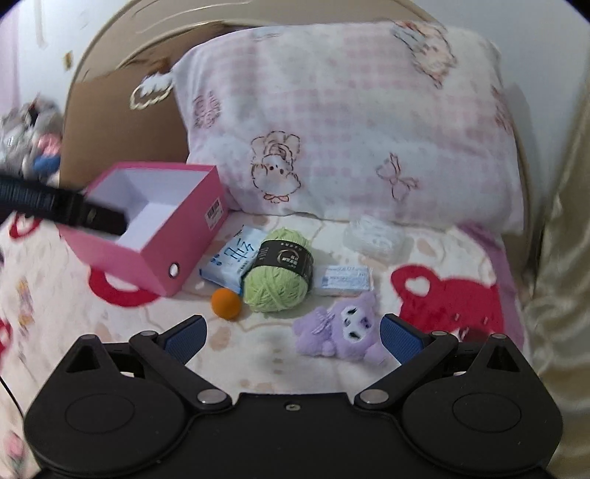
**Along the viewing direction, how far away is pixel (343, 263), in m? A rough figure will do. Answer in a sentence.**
In camera coordinates, pixel (343, 263) has a depth of 0.42 m.

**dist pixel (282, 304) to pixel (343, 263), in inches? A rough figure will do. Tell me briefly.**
Straight-line distance, pixel (282, 304) to pixel (343, 263): 5 in.

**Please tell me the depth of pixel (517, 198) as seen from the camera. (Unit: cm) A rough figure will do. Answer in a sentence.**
In this image, the depth of pixel (517, 198) is roughly 37 cm.

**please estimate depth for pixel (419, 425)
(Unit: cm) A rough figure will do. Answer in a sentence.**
Seen from the camera, pixel (419, 425) lies at a depth of 4 cm.

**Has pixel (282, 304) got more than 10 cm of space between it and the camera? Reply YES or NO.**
YES.

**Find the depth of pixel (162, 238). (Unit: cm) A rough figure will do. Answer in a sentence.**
The depth of pixel (162, 238) is 34 cm.

